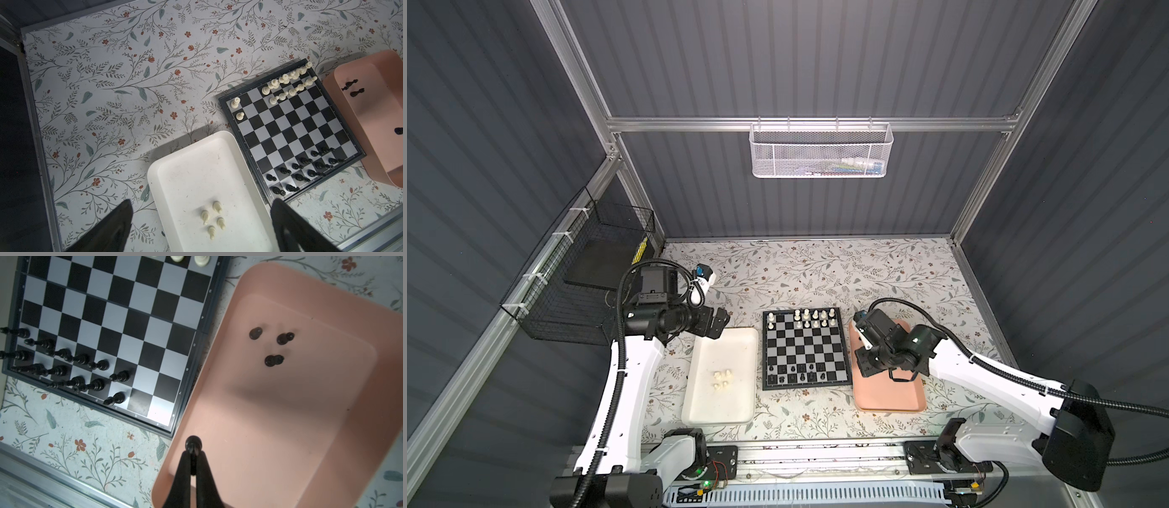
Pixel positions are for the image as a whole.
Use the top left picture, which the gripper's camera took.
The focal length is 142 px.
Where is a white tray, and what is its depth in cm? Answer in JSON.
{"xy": [196, 170], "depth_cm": 30.9}
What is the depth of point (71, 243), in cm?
27.6
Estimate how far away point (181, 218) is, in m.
0.290
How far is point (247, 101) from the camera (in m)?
0.328
